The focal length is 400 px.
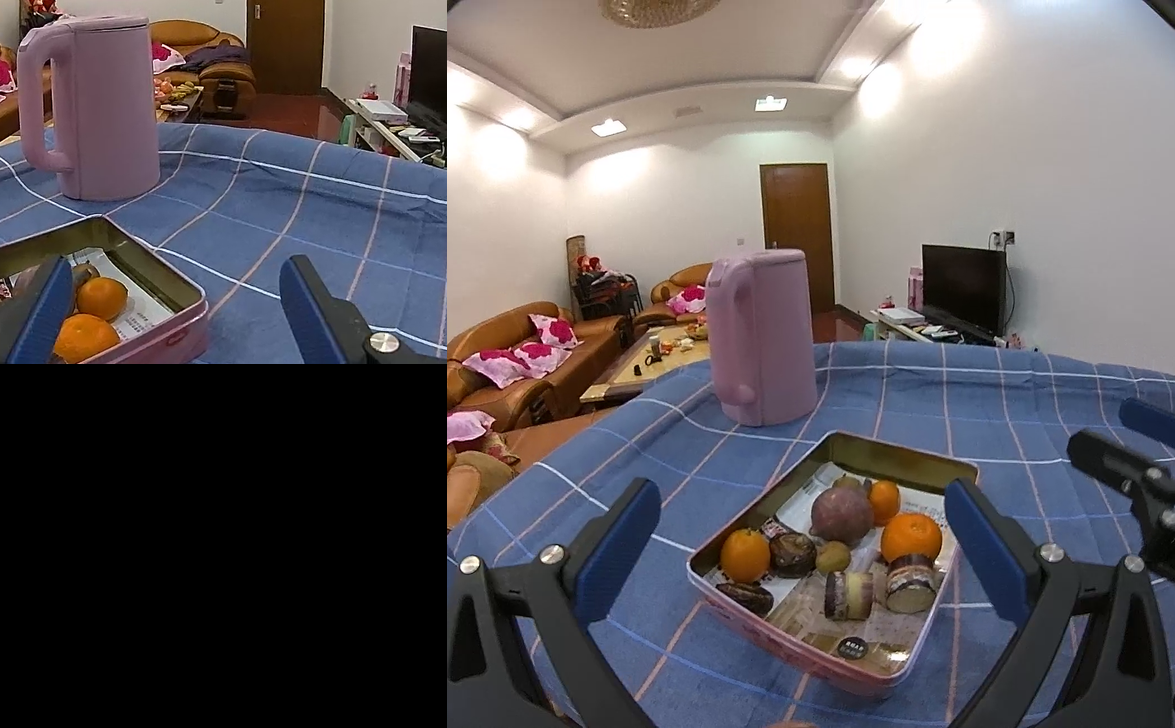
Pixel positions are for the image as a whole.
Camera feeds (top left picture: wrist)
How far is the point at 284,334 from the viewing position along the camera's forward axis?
28.1 centimetres

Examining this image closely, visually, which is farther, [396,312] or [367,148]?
[367,148]

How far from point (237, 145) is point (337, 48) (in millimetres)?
3913

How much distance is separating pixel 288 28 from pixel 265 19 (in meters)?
0.28

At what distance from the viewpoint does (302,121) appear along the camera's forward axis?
359.5 cm

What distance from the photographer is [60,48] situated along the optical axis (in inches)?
14.85

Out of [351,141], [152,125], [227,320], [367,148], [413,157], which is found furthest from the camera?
[351,141]

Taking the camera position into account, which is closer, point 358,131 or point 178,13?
point 358,131

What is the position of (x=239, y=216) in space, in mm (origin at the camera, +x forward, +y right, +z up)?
(438, 18, -38)

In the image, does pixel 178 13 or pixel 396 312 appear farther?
pixel 178 13

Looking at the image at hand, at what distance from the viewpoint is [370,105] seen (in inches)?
84.94

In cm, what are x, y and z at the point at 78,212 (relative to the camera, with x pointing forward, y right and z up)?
(43.4, -16.6, -3.6)

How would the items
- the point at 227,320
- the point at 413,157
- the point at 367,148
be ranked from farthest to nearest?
1. the point at 367,148
2. the point at 413,157
3. the point at 227,320

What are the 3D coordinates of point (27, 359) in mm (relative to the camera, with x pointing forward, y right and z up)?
(79, -44, -43)

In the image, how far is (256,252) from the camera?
37.9 centimetres

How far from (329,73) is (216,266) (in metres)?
4.41

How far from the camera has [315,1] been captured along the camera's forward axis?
4.05m

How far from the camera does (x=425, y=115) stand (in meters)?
1.86

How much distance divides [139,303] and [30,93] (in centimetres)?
24.0

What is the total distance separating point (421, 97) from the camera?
188.4 cm

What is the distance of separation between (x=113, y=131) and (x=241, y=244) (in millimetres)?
194

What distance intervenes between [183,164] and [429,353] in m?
0.38

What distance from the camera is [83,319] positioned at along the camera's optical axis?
234mm
